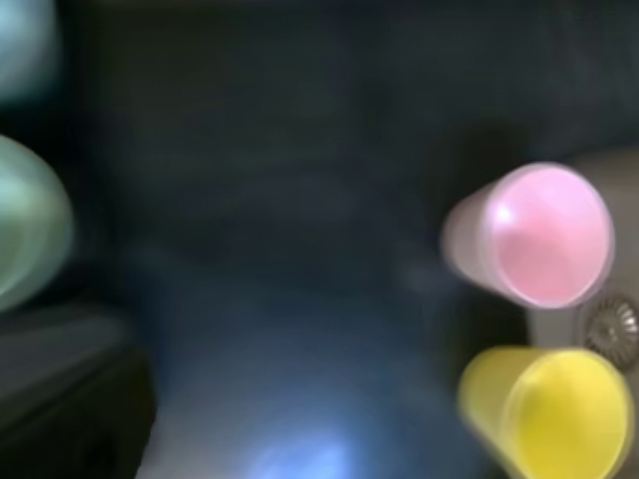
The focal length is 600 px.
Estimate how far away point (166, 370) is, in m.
0.341
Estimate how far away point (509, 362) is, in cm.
37.4
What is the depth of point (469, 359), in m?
0.417
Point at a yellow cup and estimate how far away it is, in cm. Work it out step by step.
Position in the image: (545, 403)
Opposite edges: (467, 423), (632, 423)
Apparent size = 632 - 467 = 165 px
Physical size ≈ 10.0 cm
Distance from the camera = focal length * physical size / apparent size = 600 * 10.0 / 165 = 36.4 cm
